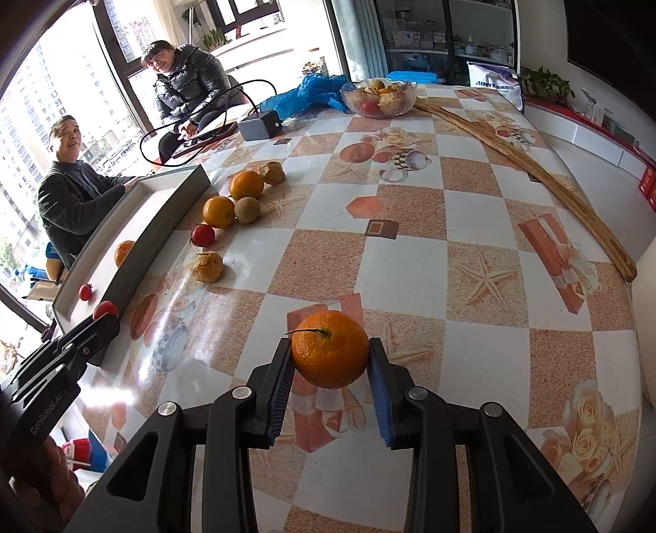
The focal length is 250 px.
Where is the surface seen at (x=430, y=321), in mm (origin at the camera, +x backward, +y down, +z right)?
(-148, 26, 62)

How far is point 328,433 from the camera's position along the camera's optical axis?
0.12m

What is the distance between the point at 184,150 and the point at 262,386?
572 millimetres

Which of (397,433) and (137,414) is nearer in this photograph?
(397,433)

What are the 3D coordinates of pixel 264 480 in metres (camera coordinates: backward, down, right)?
(-0.111, 0.118, -0.039)

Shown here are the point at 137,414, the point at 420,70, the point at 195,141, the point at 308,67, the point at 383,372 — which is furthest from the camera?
the point at 420,70

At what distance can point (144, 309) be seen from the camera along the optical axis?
0.680 ft

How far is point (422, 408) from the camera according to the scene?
0.215 feet

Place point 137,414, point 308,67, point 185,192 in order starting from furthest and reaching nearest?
point 308,67 > point 185,192 > point 137,414

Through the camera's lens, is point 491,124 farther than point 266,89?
No

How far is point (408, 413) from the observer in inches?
2.70

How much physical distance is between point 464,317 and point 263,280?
0.15 meters

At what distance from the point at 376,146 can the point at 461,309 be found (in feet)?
0.74

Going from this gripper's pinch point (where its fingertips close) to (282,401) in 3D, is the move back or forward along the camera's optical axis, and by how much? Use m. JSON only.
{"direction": "back", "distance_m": 0.048}

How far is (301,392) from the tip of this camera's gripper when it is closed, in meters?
0.04

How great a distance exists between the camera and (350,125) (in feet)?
1.07

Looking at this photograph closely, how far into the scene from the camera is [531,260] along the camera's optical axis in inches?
5.93

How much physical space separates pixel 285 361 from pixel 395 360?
0.07m

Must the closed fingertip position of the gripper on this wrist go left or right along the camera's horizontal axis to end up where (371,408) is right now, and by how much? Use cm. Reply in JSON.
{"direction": "right", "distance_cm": 2.2}

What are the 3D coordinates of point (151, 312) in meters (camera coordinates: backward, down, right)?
(-0.202, 0.032, -0.175)

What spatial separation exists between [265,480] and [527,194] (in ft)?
1.06

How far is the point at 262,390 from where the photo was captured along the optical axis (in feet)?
0.25

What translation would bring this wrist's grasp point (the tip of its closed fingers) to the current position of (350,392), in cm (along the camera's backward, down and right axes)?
(-0.5, 2.8, 1.0)

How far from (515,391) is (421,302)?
8.6 cm

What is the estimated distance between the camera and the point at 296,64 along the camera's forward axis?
1010 mm

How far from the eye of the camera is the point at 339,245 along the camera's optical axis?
196 mm

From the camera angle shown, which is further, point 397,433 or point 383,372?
point 383,372
